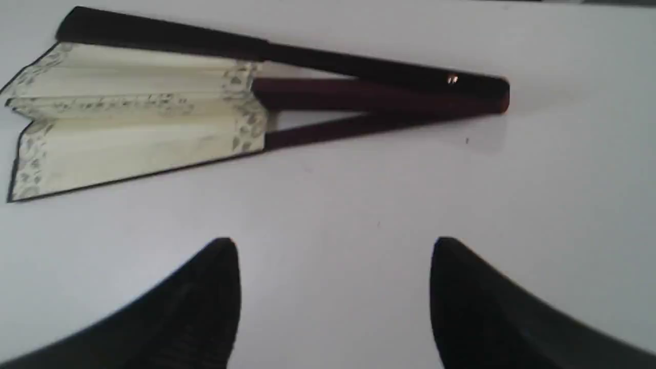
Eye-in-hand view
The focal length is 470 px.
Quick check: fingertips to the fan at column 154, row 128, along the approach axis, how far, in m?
0.190
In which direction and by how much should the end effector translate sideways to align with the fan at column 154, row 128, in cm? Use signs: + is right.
-11.5
